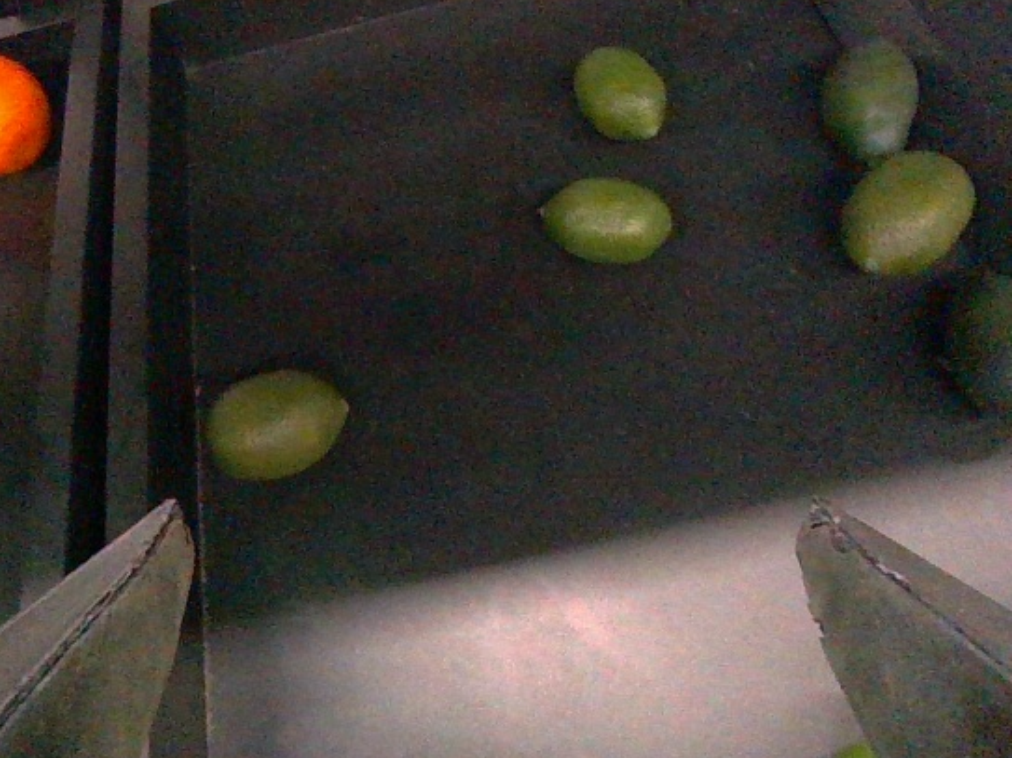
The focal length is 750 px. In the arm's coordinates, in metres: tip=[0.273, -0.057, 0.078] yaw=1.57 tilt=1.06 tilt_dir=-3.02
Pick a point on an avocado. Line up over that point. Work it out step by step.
Avocado: at (276, 425)
Going straight down, the gripper lands at: (555, 713)
Offset right in the image ~ -0.145 m
Offset up in the image ~ 0.146 m
Image right, in the arm's axes = (cos(yaw), sin(yaw)) = (cos(1.57), sin(1.57)) = (0.001, 1.000)
Image up, in the arm's axes = (-sin(yaw), cos(yaw)) = (-1.000, 0.001)
Move = offset right * image right + offset up * image up = -0.145 * (0.001, 1.000) + 0.146 * (-1.000, 0.001) = (-0.146, -0.145) m
Target = tip + move = (0.273, -0.057) + (-0.146, -0.145) = (0.127, -0.202) m
Distance to move = sqrt((-0.146)**2 + (-0.145)**2) = 0.206 m
Already lined up (within 0.02 m)? 0.206 >= 0.02, so no
